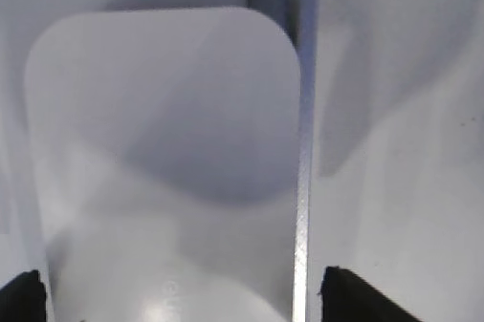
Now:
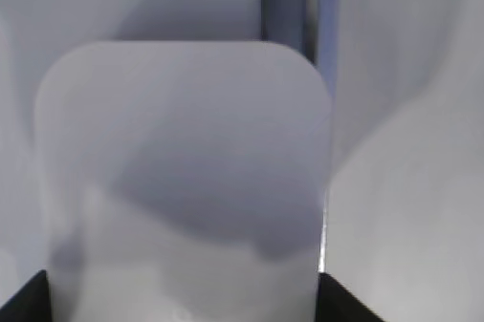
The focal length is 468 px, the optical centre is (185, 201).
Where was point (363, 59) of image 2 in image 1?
[346, 38]
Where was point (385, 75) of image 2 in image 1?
[368, 53]
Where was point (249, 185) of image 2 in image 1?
[232, 152]
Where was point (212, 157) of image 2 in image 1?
[195, 123]
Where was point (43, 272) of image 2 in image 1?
on the gripper
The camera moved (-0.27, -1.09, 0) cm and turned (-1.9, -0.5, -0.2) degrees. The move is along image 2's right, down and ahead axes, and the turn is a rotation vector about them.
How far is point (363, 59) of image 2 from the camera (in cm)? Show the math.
Match in image 1: (346, 38)
Lens distortion: small
With the camera's turn undone = (346, 38) rotated by (1.9, 0.5, 0.2) degrees = (353, 20)
Parallax in y = 20 - 59 = -39 px
Pixels from centre = 20 - 201 = -181 px
Depth = (focal length * move down - pixels from centre * move ahead) / parallax = (468 * (-1.09) - (-181) * 0) / (-39) = (-510.12 - 0) / (-39) = -510.12 / (-39) = 13.1 cm
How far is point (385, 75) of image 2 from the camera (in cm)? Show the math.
Match in image 1: (368, 53)
Lens distortion: small
With the camera's turn undone = (368, 53) rotated by (1.9, 0.5, 0.2) degrees = (375, 36)
Parallax in y = 36 - 75 = -39 px
Pixels from centre = 36 - 201 = -165 px
Depth = (focal length * move down - pixels from centre * move ahead) / parallax = (468 * (-1.09) - (-165) * 0) / (-39) = (-510.12 - 0) / (-39) = -510.12 / (-39) = 13.1 cm
